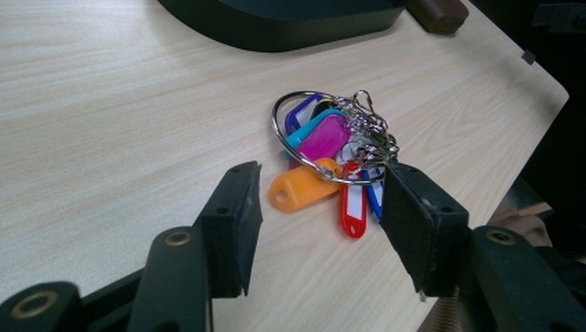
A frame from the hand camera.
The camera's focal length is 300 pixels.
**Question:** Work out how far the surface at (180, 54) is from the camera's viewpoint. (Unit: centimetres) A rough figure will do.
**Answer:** ~20 cm

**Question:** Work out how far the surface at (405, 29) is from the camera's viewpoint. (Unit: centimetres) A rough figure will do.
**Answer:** ~36 cm

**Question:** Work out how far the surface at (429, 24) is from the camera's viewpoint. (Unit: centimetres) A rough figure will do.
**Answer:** ~37 cm

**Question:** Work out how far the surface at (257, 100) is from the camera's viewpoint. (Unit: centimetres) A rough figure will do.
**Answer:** ~21 cm

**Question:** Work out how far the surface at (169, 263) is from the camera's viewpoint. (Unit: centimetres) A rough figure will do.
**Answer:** ~6 cm

